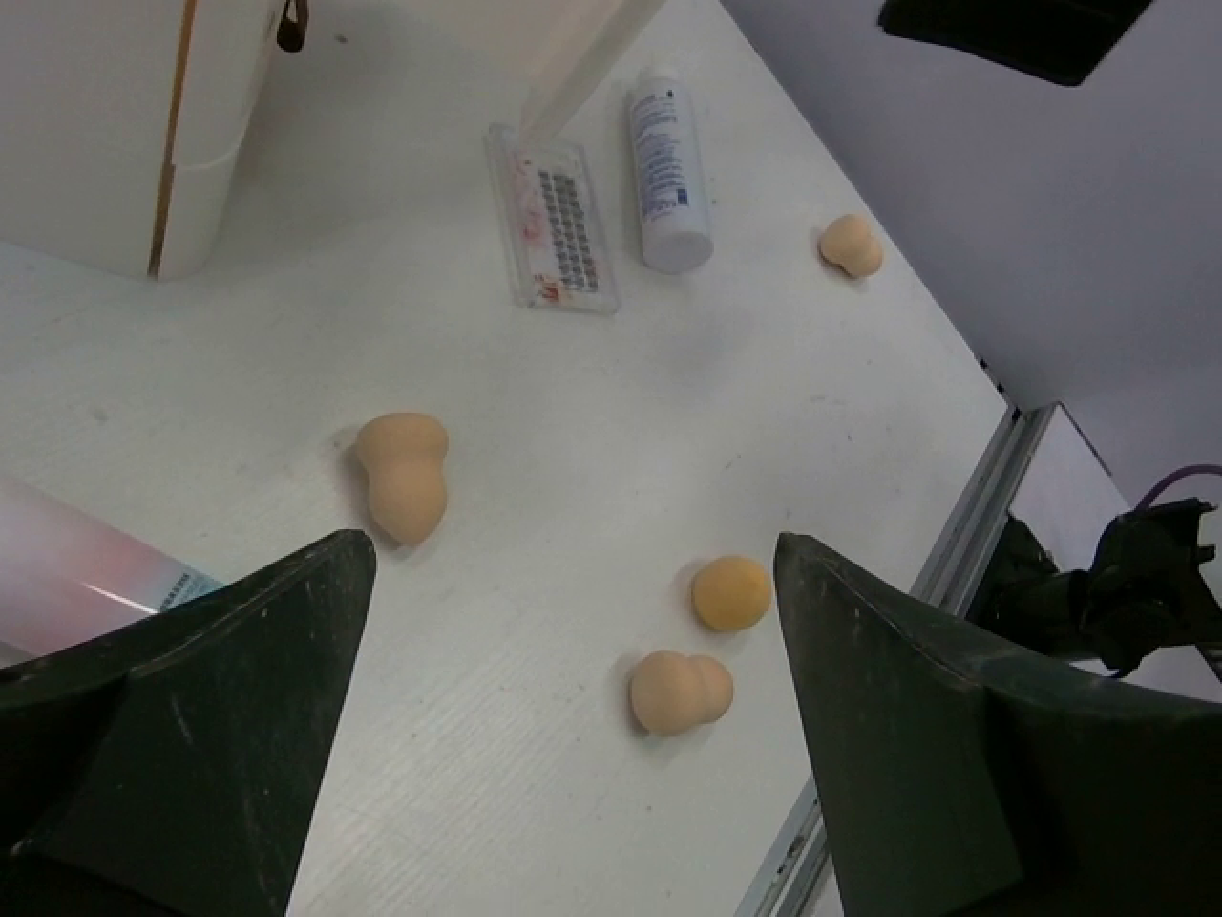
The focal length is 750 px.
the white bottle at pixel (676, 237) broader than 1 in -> yes
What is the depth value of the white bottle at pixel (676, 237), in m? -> around 0.456 m
